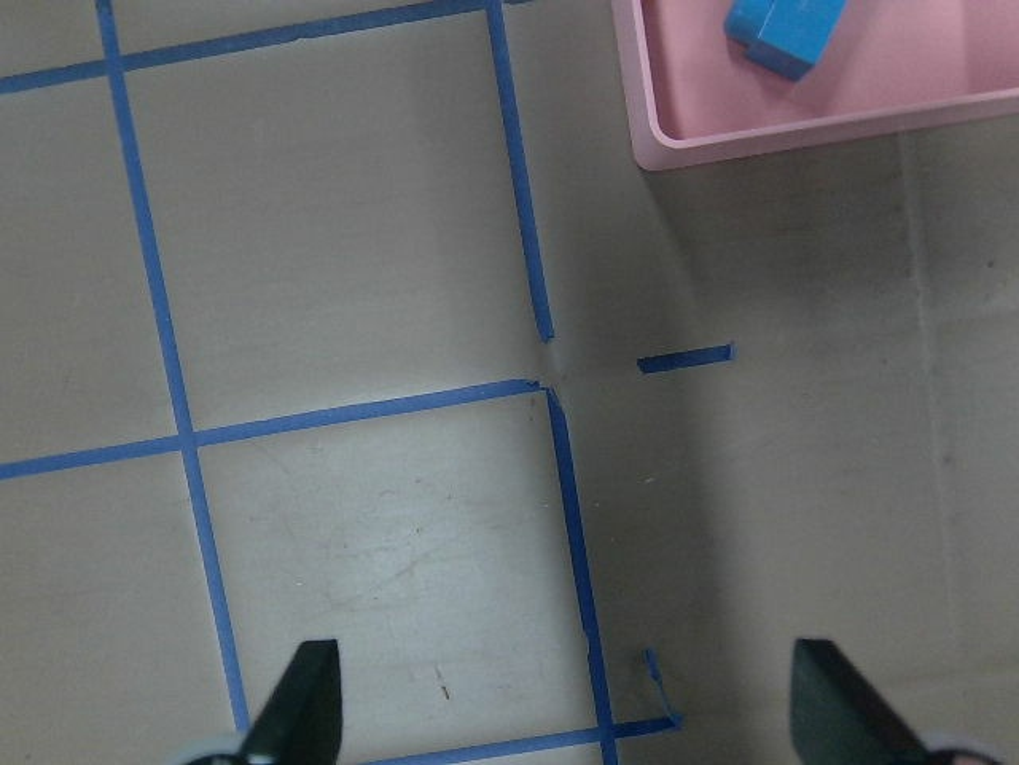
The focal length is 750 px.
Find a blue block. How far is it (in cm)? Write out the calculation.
Position in the image: (787, 35)
Edges: (734, 39), (828, 39)
Size in pixels = 828 - 734 = 94 px
Real size: about 5.3 cm
Depth = focal length * real size / size in pixels = 750 * 5.3 / 94 = 42.3 cm
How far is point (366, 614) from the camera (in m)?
0.499
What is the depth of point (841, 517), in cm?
49.2
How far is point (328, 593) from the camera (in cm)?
49.8
